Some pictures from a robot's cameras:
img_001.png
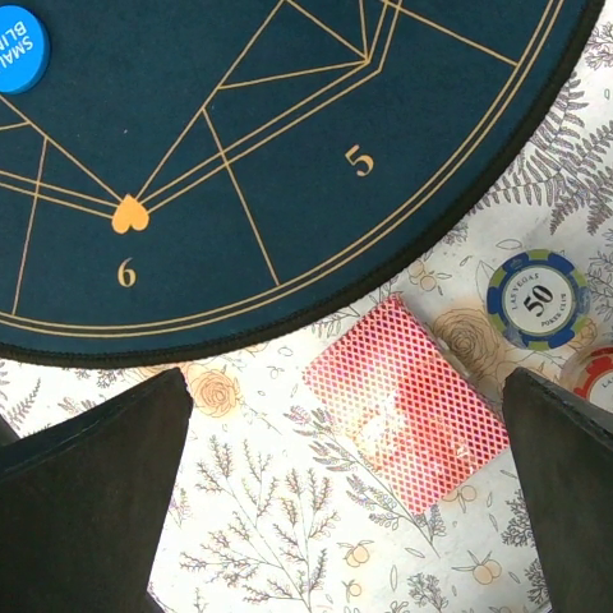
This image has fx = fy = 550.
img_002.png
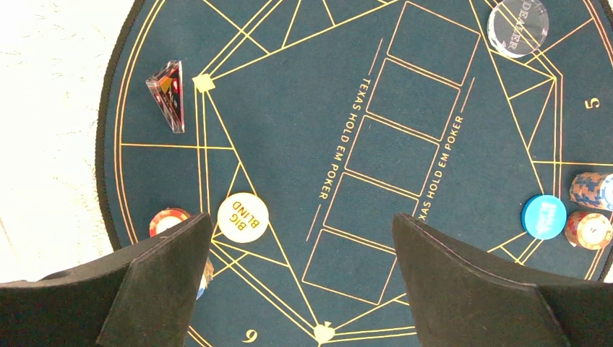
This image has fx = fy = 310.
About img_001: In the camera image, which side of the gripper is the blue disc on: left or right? left
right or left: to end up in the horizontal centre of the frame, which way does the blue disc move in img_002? left
